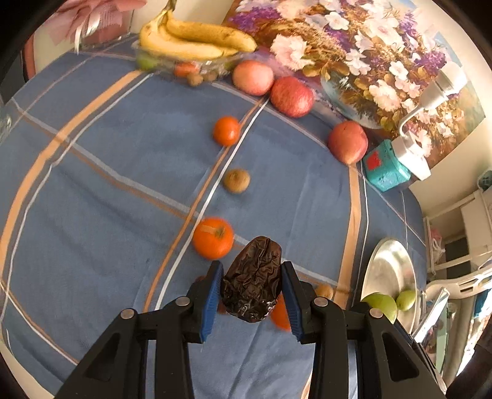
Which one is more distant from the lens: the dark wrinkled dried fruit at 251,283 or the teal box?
the teal box
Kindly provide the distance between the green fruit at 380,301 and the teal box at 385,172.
255 millimeters
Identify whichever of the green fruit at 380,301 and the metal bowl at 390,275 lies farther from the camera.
the metal bowl
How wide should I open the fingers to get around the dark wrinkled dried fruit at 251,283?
35 millimeters
